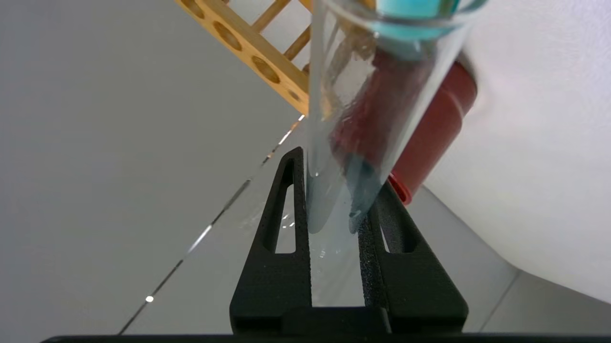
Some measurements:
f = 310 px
**What is the depth value of the spot at x=337, y=323 (m)?**
Approximately 0.061 meters.

**Does the spot at x=549, y=266 lie farther from the camera than the spot at x=589, y=126? Write 1 for yes and 0 for no.**
1

**If I'm looking through this camera, how far away is the spot at x=134, y=95 (m)?**
Approximately 0.364 meters.

